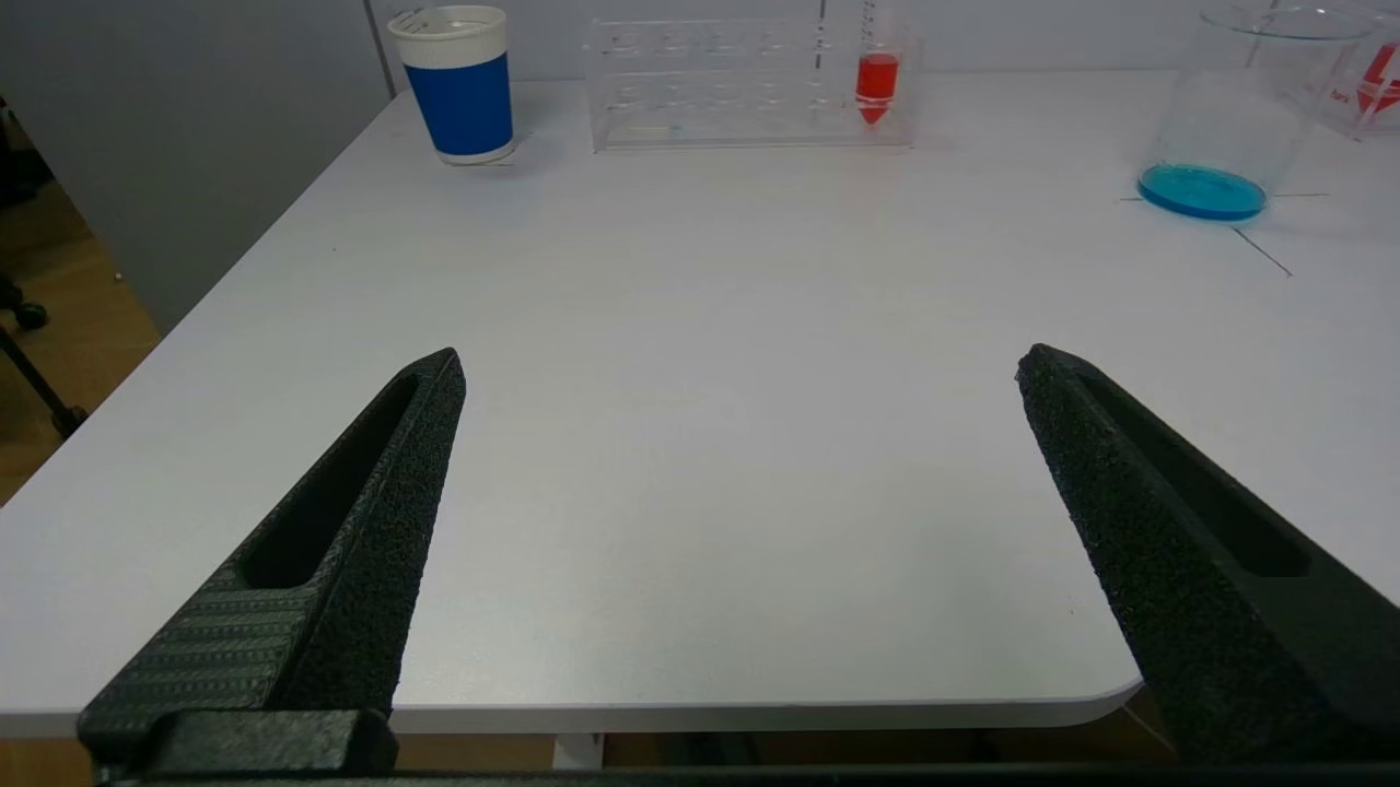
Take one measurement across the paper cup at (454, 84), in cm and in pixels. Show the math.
Real span ≈ 6.5 cm
Edge pixels: (412, 88), (508, 81)
Span in the image = √((508 - 412)² + (88 - 81)²) = 96 px
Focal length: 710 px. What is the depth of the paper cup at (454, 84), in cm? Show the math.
Depth = focal length × real span / span in the image = 710 × 6.5 / 96 = 48.1 cm
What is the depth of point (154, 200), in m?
0.824
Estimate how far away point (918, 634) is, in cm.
22.9
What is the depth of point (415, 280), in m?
0.401
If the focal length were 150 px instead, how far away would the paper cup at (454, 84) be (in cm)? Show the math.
Depth = focal length × real span / span in the image = 150 × 6.5 / 96 = 10.2 cm
